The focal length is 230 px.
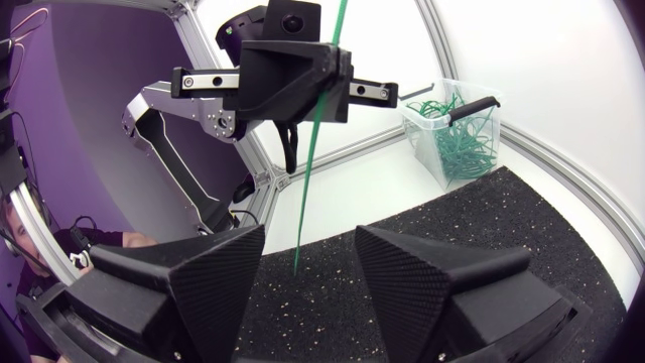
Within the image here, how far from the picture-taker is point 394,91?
163mm

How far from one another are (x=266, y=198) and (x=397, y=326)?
2.128 feet

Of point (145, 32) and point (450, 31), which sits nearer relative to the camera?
point (450, 31)

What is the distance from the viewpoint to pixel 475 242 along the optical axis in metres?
0.28

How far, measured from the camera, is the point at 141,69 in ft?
4.30

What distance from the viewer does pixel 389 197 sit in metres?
0.50

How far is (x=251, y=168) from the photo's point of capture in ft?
2.56

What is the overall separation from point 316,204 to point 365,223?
0.18 metres

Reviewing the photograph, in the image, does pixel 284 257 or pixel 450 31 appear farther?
pixel 450 31

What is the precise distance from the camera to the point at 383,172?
23.51 inches

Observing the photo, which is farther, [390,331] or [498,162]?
[498,162]

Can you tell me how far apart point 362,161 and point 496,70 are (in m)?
0.49

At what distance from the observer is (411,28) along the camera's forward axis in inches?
23.11

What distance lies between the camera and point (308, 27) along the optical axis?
15.8 centimetres

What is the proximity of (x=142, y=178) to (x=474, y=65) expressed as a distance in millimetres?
1840

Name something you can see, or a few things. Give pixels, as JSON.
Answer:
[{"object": "transparent bin", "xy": [456, 136]}, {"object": "tie", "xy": [314, 132]}]

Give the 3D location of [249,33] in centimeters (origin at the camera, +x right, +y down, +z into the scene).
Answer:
(-6.0, -12.8, 18.3)

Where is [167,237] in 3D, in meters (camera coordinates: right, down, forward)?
(-0.994, 0.461, 1.295)
